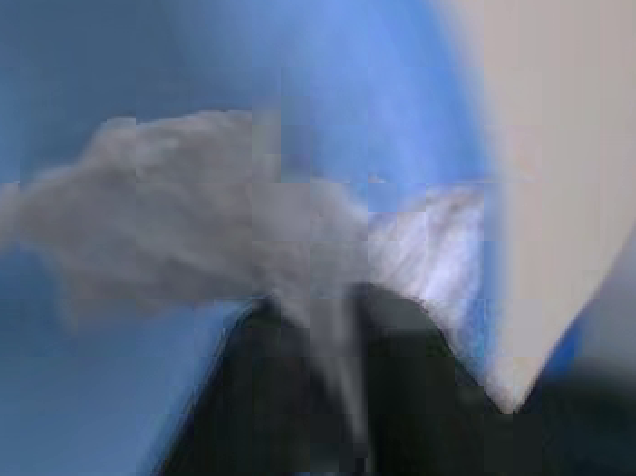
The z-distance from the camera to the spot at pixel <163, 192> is 97 mm.
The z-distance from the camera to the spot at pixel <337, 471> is 84 mm.
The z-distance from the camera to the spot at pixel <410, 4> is 190 mm.
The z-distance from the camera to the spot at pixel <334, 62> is 172 mm.
